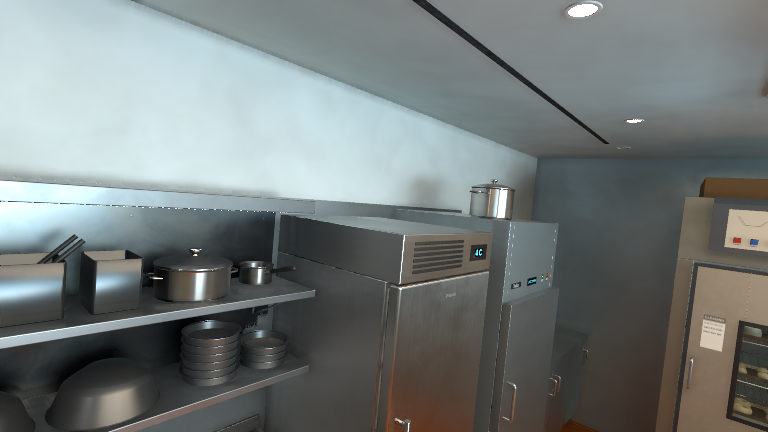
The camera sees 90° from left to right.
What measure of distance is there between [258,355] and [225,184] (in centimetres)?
68.0

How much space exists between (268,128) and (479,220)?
1.112 meters

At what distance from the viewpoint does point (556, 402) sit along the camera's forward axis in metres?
3.106

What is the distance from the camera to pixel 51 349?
3.854ft

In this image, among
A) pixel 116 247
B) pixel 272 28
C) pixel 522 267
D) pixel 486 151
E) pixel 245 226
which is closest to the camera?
pixel 116 247

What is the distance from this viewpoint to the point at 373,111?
2.126 m

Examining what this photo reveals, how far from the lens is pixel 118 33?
1.226 metres

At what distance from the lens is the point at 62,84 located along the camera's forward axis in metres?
1.136

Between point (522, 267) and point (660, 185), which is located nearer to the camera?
point (522, 267)

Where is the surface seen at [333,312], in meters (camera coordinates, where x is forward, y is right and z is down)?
(1.477, -0.195, 0.372)

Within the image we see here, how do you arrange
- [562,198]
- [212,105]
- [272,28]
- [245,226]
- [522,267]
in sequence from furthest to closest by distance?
[562,198] → [522,267] → [245,226] → [212,105] → [272,28]

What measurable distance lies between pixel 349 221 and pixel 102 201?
2.840 feet

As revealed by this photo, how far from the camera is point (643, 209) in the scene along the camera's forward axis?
340.0 centimetres

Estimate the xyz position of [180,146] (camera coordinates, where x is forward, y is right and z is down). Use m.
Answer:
(1.397, -0.742, -0.254)

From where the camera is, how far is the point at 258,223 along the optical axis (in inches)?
65.34

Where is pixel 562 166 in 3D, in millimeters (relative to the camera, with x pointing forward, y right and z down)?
(3858, 1798, -499)

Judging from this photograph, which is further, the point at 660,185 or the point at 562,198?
the point at 562,198

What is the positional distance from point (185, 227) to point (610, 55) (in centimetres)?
164.4

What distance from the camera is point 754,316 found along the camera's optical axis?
216.5 cm

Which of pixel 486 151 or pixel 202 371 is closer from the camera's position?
pixel 202 371

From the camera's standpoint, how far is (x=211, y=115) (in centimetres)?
146.9

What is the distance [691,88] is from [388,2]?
1.337 meters

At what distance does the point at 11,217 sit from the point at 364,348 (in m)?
1.123
